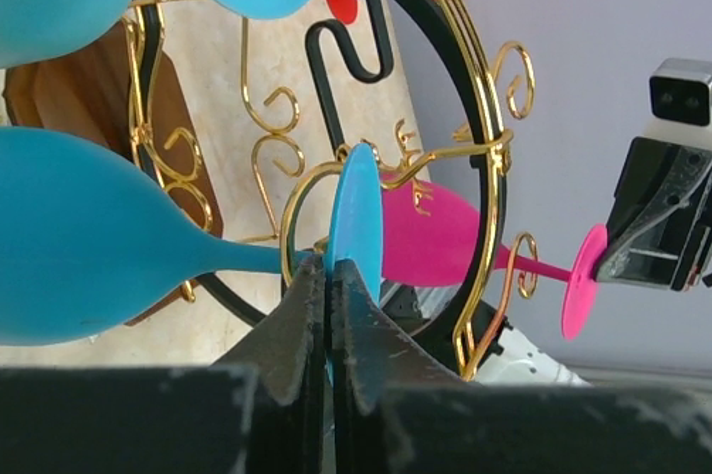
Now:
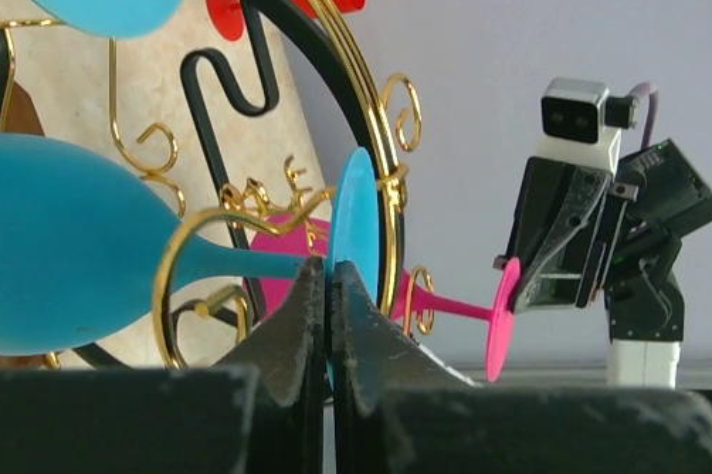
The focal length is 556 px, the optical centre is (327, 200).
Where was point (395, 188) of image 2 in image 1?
[498, 152]
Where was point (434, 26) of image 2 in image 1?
[550, 11]
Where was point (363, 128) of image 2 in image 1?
[471, 95]
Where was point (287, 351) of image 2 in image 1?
on the gripper
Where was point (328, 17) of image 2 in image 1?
out of view
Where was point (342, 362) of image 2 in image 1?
on the gripper
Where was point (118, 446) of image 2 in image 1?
on the gripper
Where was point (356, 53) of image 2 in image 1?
[467, 25]
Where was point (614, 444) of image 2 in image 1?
on the gripper
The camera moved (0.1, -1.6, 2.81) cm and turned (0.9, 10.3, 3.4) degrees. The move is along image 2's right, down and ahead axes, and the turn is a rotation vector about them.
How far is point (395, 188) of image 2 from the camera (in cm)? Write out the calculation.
Match in image 1: (498, 152)
Lens distortion: small
With the camera's turn undone = (498, 152) rotated by (-0.9, -10.3, -3.4) degrees = (390, 156)
Shift in y = 156 − 188 = -32 px
Pixels from centre = 156 − 200 = -44 px
Depth = (focal length × move down − pixels from centre × move ahead) / shift = (556 × (-1.6) − (-44) × 2.81) / (-32) = (-889.6 − (-123.64)) / (-32) = -765.96 / (-32) = 23.9 cm
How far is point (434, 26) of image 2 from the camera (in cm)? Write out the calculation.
Match in image 1: (550, 11)
Lens distortion: small
With the camera's turn undone = (550, 11) rotated by (-0.9, -10.3, -3.4) degrees = (429, 21)
Shift in x = 429 − 434 = -5 px, too small to triangulate
Depth ≈ 75.7 cm
